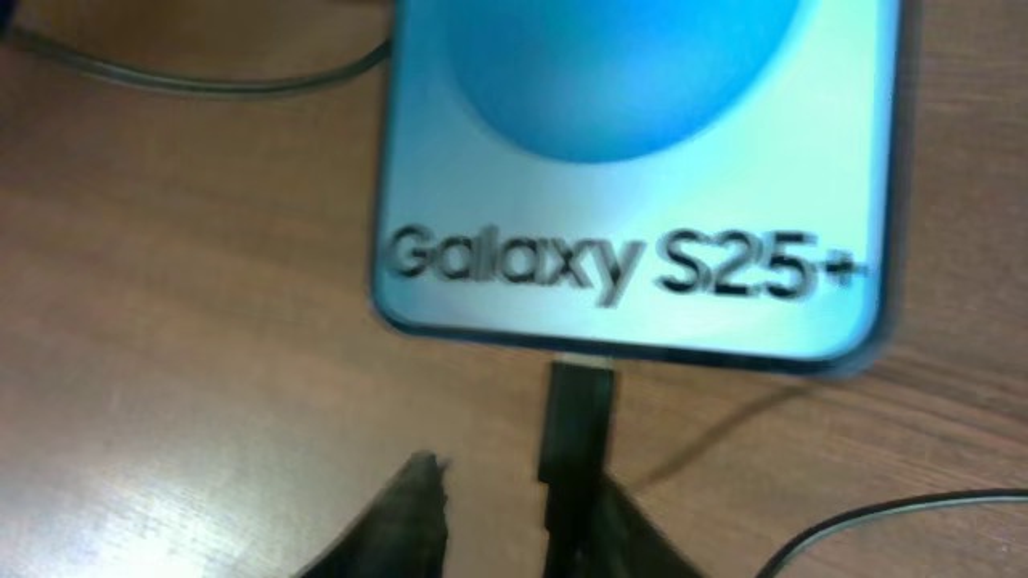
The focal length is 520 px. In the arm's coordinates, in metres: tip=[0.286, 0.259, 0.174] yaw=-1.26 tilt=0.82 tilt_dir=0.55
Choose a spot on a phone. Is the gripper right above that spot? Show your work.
Phone: pixel (640, 179)
Going straight down, the gripper lands at: (601, 482)
Error right in the image: about 0.027 m
Error up in the image: about 0.040 m
Image right, in the arm's axes = (cos(yaw), sin(yaw)) = (cos(-1.26), sin(-1.26)) = (0.306, -0.952)
Image up, in the arm's axes = (-sin(yaw), cos(yaw)) = (0.952, 0.306)
Move = error right * image right + error up * image up = 0.027 * (0.306, -0.952) + 0.040 * (0.952, 0.306) = (0.046, -0.013) m
Target = tip + move = (0.286, 0.259) + (0.046, -0.013) = (0.332, 0.246) m
Distance to move = sqrt(0.046^2 + (-0.013)^2) = 0.048 m
Lined up (within 0.02 m)? 0.048 >= 0.02, so no
